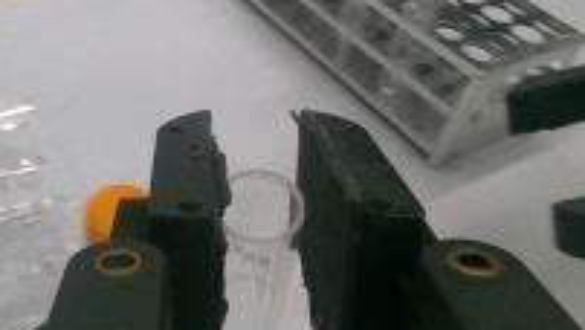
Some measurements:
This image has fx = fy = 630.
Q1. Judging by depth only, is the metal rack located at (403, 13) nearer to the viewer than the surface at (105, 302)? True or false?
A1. false

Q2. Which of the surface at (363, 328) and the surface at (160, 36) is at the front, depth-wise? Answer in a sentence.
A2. In the depth comparison of the surface at (363, 328) and the surface at (160, 36), the closer one is the surface at (363, 328).

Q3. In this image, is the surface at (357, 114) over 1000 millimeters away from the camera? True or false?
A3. false

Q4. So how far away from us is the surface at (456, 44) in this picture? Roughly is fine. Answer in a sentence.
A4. The estimated depth of the surface at (456, 44) from the camera is 376 millimeters.

